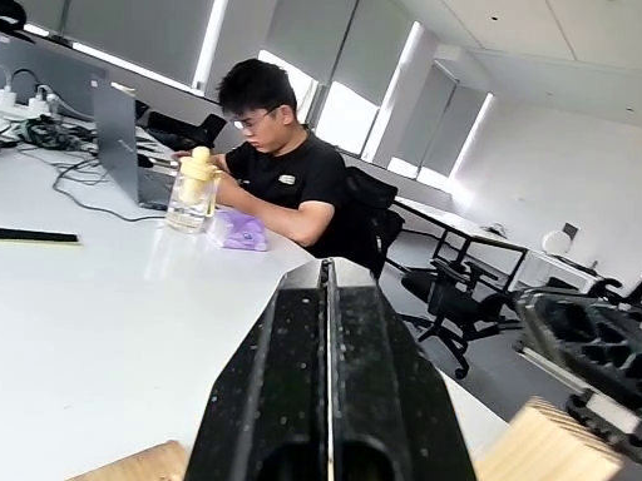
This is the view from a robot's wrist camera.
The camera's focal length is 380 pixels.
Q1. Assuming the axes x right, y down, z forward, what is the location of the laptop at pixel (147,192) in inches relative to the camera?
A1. (-15.5, -4.8, 34.5)

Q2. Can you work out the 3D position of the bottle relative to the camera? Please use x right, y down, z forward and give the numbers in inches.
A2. (-10.3, -3.4, 31.2)

